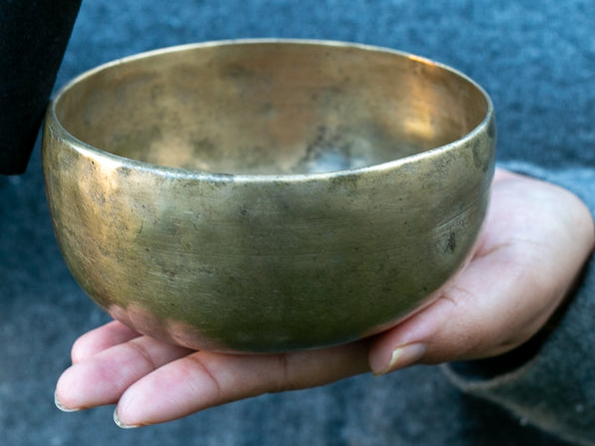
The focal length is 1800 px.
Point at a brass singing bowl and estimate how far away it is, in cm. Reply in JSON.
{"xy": [268, 189], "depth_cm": 47.8}
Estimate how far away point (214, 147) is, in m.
0.626
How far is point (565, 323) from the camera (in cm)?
57.7
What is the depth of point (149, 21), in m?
0.654
